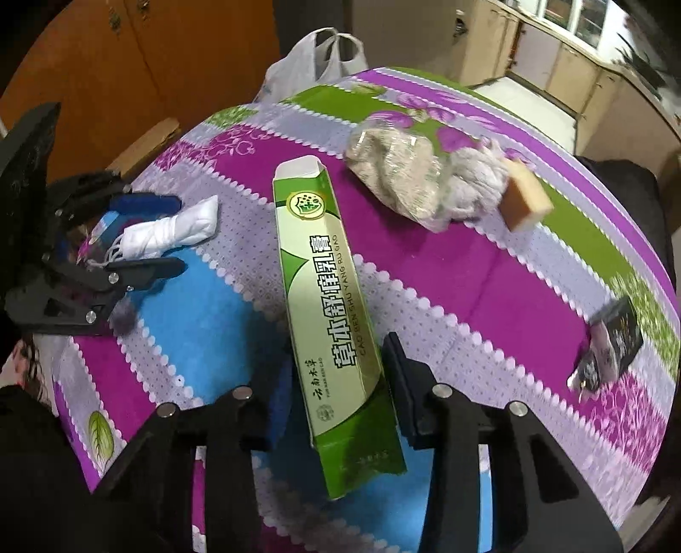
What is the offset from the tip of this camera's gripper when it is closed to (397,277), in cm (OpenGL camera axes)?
(2.8, 3.8, -0.8)

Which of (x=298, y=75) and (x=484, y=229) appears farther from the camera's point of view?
(x=298, y=75)

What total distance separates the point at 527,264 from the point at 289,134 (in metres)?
0.211

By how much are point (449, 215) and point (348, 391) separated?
10.2cm

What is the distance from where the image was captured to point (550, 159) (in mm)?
189

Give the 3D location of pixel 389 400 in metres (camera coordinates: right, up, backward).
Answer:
(0.018, -0.046, -0.093)

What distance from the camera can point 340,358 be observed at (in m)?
0.098

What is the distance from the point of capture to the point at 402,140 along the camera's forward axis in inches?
5.28

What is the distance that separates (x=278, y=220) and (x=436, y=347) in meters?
0.100

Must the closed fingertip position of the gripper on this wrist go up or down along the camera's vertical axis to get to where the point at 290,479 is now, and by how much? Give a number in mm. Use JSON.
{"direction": "down", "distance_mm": 58}

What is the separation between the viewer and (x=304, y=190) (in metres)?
0.133

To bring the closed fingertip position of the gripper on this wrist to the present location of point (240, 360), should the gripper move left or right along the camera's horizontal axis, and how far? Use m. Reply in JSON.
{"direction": "left", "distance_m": 0.053}

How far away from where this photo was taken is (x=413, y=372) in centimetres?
8.7

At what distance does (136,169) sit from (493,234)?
611 millimetres

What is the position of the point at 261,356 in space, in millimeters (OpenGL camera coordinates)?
(-40, -38, -121)

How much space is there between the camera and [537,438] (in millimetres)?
50

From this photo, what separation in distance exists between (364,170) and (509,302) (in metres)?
0.115

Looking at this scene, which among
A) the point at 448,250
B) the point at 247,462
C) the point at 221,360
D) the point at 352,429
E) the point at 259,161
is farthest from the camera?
the point at 259,161

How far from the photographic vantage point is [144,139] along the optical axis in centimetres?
41.8

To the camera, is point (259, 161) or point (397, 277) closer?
point (397, 277)

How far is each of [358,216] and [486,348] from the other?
106mm

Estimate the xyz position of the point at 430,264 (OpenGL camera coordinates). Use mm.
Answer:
(49, 9, -140)

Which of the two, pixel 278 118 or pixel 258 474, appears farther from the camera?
pixel 278 118

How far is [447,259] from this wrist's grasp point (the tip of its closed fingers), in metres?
0.077

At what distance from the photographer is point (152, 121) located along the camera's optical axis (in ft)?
1.491

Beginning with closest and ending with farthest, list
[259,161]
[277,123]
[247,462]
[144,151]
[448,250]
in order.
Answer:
1. [247,462]
2. [448,250]
3. [259,161]
4. [277,123]
5. [144,151]

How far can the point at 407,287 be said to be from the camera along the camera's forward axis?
0.134 metres
